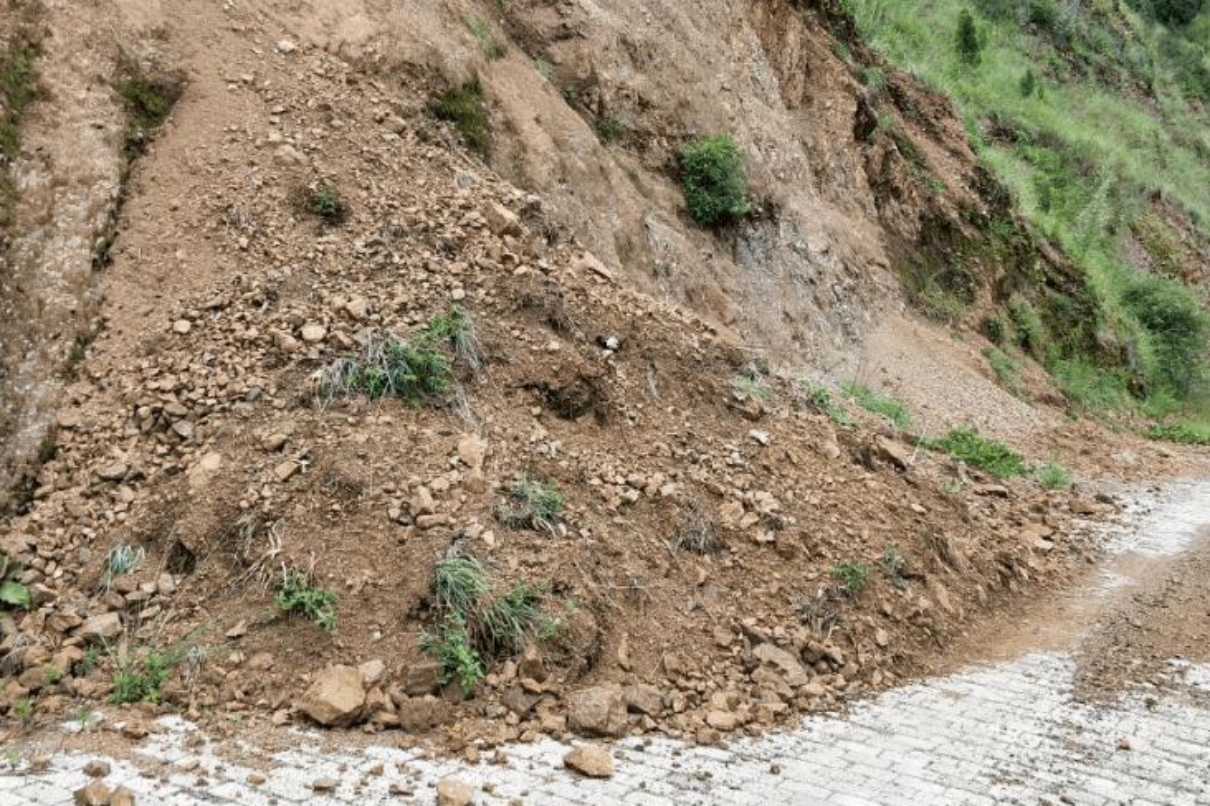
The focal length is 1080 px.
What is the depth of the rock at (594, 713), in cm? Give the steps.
Endpoints: (567, 712), (627, 712)
Physical size ≈ 26.5 cm
Apparent size = 627 - 567 = 60 px
Distance = focal length * physical size / apparent size = 1080 * 26.5 / 60 = 477.0 cm
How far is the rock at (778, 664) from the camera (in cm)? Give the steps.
Endpoints: (757, 645), (807, 682)
Physical size ≈ 32.1 cm
Apparent size = sqrt((807 - 757)^2 + (682 - 645)^2) = 62 px
Distance = focal length * physical size / apparent size = 1080 * 32.1 / 62 = 559.2 cm
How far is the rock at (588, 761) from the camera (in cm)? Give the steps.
Endpoints: (563, 761), (613, 761)
Physical size ≈ 20.1 cm
Apparent size = 613 - 563 = 50 px
Distance = focal length * physical size / apparent size = 1080 * 20.1 / 50 = 434.2 cm
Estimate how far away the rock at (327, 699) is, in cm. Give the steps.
Endpoints: (297, 700), (366, 700)
Physical size ≈ 28.7 cm
Apparent size = 366 - 297 = 69 px
Distance = focal length * physical size / apparent size = 1080 * 28.7 / 69 = 449.2 cm
